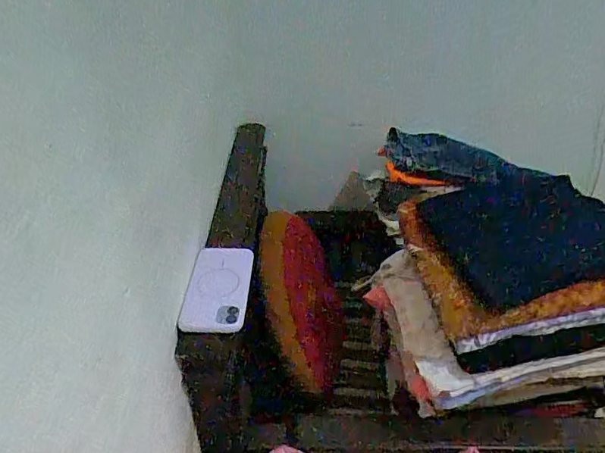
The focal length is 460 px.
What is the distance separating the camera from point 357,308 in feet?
2.456

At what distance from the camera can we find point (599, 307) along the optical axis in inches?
23.62

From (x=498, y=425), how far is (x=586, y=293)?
0.271m

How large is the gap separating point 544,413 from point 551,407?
1.5 cm

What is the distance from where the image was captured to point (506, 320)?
58.7cm

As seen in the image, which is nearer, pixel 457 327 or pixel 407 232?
pixel 457 327

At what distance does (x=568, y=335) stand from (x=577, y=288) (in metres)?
0.067

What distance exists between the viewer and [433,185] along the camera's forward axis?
847 millimetres

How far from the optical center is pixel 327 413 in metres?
0.745

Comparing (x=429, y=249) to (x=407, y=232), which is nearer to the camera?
(x=429, y=249)

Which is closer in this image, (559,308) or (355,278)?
(559,308)

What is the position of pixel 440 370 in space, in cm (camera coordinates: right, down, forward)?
(18.5, 19.3, 62.6)

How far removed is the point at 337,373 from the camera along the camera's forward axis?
764mm

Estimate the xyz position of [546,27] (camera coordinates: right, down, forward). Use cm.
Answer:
(21.3, -17.4, 40.7)

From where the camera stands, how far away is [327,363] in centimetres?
76.1

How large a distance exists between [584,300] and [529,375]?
131 millimetres

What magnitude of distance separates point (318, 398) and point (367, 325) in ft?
0.467

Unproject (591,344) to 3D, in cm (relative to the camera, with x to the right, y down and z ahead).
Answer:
(39.2, 16.0, 62.9)

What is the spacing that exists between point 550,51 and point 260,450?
2.125ft

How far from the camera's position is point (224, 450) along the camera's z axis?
0.688 metres

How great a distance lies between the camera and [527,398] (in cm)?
74.5
